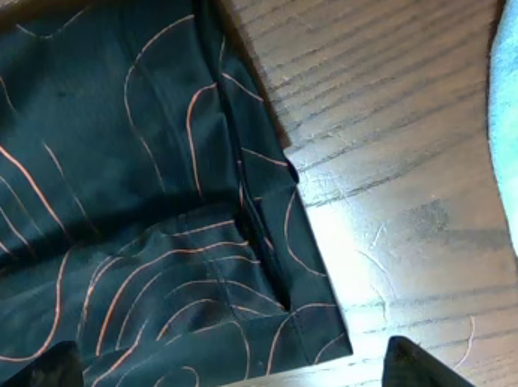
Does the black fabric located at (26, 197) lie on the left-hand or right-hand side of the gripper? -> The answer is left.
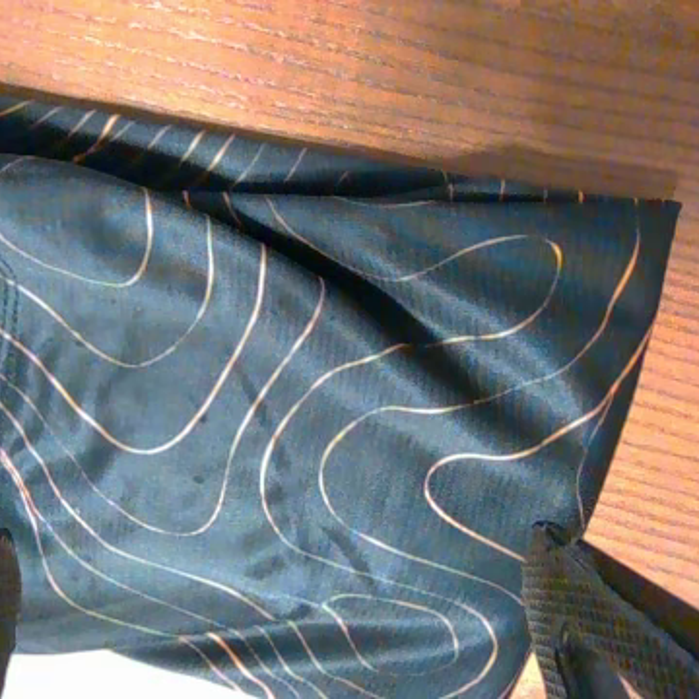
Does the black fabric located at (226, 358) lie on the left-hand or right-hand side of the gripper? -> The answer is left.
